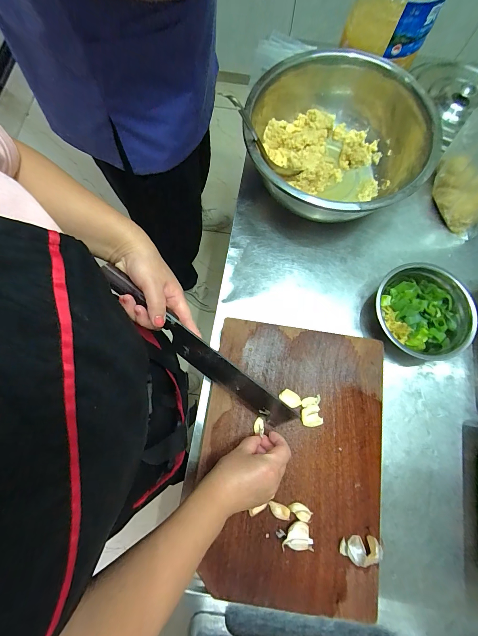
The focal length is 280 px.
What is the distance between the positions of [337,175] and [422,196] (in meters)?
0.185

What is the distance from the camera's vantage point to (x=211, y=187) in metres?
1.376

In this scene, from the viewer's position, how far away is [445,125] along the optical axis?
0.647 m

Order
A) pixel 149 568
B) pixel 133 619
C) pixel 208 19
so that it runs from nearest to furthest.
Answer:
1. pixel 133 619
2. pixel 149 568
3. pixel 208 19

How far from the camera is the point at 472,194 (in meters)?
0.497

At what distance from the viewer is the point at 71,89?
46.4cm

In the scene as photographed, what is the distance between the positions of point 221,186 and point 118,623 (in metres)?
1.482

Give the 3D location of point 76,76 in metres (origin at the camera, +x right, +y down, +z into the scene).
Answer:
(-0.255, -0.378, 0.440)

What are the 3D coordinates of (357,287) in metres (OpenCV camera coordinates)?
(0.225, -0.057, 0.536)

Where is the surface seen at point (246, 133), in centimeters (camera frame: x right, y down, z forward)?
(1.2, -30.3, 46.2)

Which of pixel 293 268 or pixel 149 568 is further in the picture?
pixel 293 268

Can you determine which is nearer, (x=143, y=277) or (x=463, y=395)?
(x=143, y=277)

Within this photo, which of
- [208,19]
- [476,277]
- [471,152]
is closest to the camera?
[208,19]

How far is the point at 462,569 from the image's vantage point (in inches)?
16.84

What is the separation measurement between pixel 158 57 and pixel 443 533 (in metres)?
0.861

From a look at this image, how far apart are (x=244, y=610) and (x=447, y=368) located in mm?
500

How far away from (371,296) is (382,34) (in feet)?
1.606

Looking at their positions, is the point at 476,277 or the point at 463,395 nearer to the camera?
the point at 463,395

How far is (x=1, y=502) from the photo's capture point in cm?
12.6

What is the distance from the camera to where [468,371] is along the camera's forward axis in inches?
19.63

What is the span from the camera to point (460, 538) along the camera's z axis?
43.5 centimetres

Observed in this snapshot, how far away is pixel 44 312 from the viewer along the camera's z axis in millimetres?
161

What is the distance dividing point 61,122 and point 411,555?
957 mm
